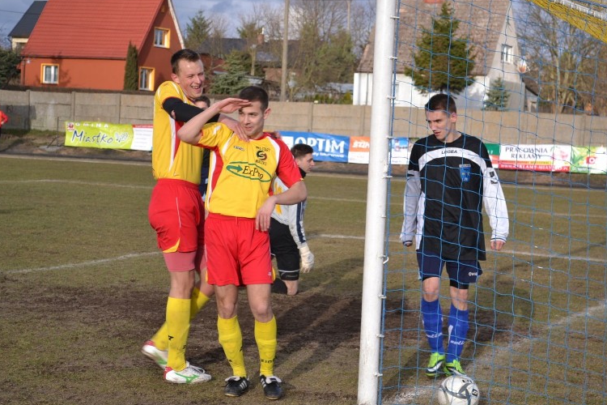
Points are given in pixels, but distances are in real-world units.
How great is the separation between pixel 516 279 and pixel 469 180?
3.97 m

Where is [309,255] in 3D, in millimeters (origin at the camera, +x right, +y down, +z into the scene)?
(60, 526, 7628)

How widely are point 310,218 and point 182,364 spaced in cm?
893

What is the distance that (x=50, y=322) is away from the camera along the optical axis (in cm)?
605

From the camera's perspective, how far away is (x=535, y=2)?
5304 millimetres

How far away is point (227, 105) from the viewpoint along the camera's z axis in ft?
14.6

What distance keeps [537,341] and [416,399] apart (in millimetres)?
1973

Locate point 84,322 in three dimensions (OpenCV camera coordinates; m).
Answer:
(-1.75, 0.96, 6.13)

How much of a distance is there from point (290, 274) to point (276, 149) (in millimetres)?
3085

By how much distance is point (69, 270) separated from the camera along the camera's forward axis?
813 centimetres

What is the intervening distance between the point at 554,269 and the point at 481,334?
12.2 feet

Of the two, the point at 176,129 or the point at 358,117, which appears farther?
the point at 358,117

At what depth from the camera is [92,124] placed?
31.8 m

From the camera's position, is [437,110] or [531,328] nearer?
[437,110]

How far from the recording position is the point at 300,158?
7.70m

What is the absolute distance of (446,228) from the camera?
530 cm

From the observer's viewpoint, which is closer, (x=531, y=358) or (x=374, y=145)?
(x=374, y=145)

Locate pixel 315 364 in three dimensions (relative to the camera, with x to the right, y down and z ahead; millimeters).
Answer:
(83, 1136, 5416)

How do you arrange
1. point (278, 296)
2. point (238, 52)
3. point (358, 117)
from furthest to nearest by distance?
point (238, 52) > point (358, 117) > point (278, 296)

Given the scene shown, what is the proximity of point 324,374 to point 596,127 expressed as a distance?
23394 millimetres

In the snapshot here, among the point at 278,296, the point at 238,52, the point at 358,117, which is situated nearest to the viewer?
the point at 278,296

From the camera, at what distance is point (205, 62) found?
227 ft

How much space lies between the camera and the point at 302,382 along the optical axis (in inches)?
195
